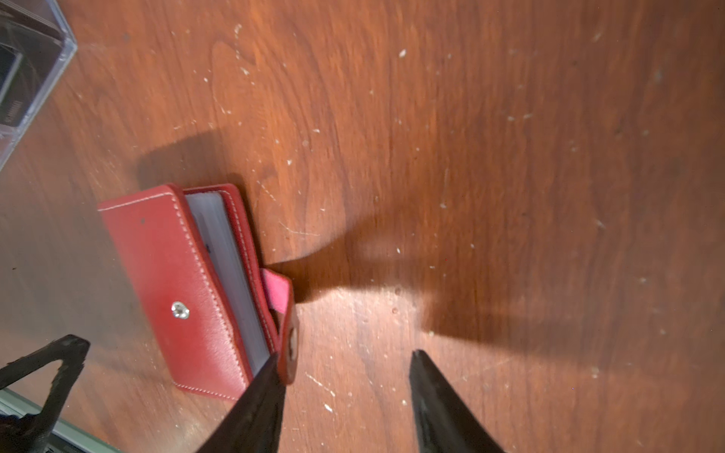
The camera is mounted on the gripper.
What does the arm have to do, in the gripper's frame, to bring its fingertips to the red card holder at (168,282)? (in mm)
82 to the left, then 10 up, then 33 forward

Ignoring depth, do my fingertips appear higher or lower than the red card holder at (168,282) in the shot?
lower

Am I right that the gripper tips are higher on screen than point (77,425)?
yes

